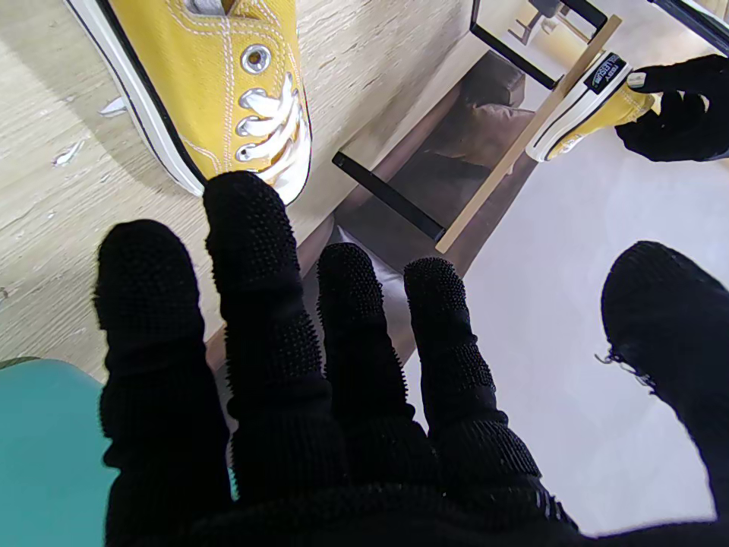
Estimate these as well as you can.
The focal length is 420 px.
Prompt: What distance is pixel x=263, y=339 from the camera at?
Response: The camera is 3.0 in from pixel x=263, y=339.

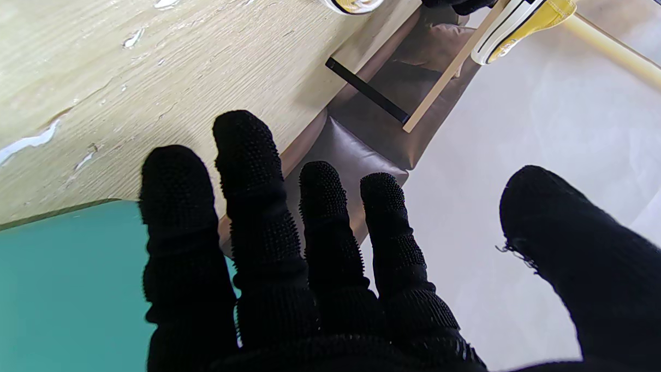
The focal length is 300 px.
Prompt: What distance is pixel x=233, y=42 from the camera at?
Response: The camera is 9.8 in from pixel x=233, y=42.

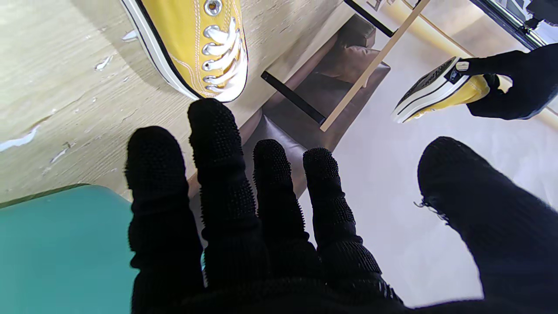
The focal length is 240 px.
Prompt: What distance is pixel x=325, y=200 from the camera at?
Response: The camera is 4.5 in from pixel x=325, y=200.

